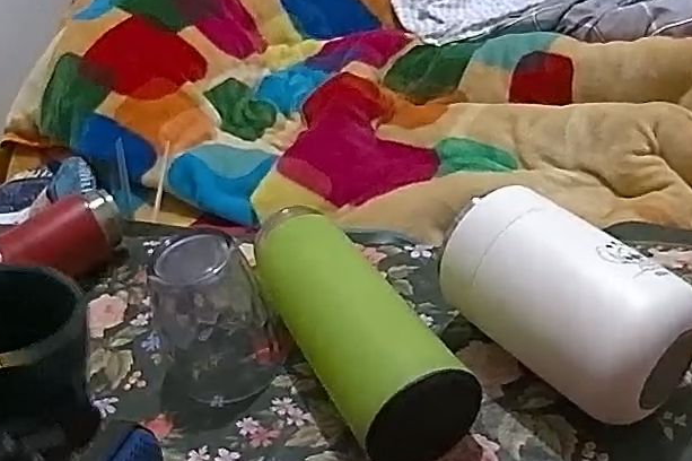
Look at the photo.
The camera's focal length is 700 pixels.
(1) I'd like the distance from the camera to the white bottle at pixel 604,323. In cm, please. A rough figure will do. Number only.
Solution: 32
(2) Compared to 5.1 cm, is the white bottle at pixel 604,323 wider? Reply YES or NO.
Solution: YES.
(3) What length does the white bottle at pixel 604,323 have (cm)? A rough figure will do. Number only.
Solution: 15
